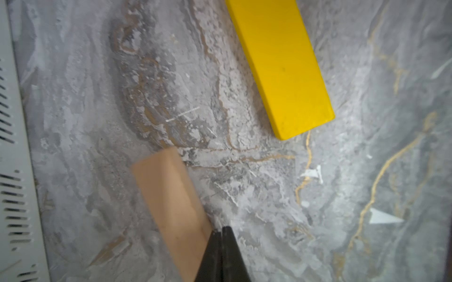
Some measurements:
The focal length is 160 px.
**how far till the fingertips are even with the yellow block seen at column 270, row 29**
I'd say 3.5 centimeters.

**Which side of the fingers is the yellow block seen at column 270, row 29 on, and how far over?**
2.5 centimeters right or so.

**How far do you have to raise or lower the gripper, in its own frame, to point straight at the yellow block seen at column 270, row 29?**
The gripper should go 10.1 centimeters up.

